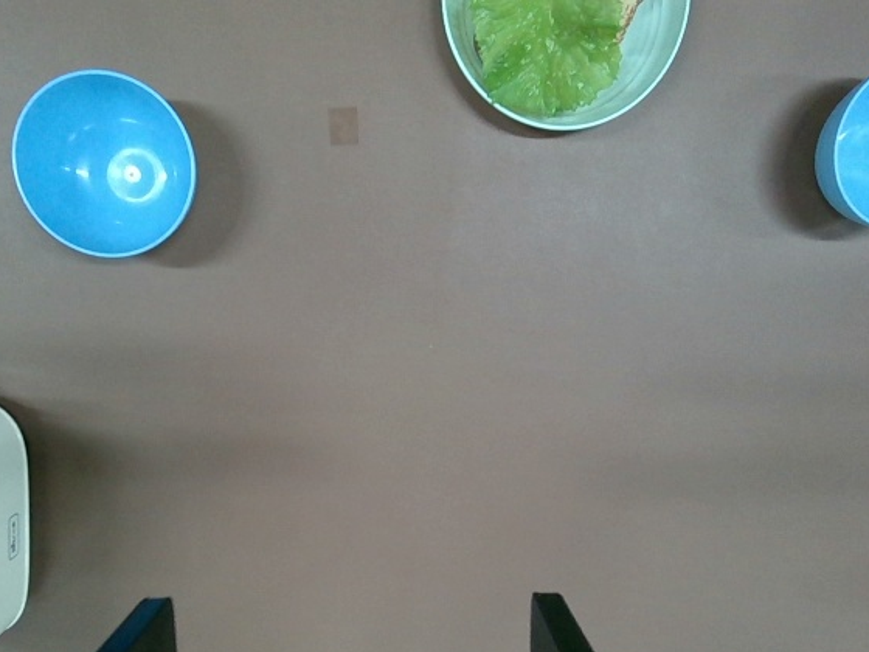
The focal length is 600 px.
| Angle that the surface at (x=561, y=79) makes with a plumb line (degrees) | 84 |
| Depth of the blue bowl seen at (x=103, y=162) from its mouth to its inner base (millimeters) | 45 |
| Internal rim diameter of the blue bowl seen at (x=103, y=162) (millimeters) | 125 |
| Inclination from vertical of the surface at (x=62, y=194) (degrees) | 36 |
